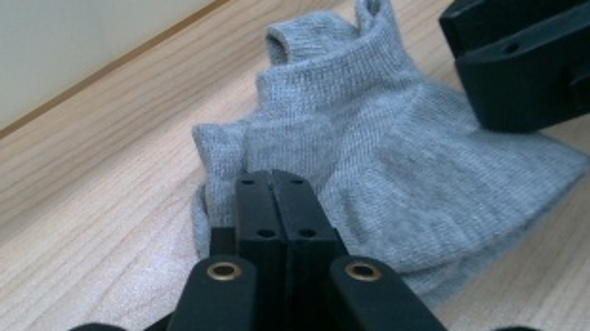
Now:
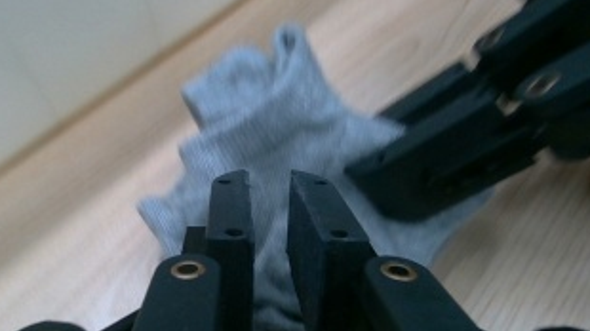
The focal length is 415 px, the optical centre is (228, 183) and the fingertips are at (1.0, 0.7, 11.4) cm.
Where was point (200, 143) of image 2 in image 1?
[286, 73]
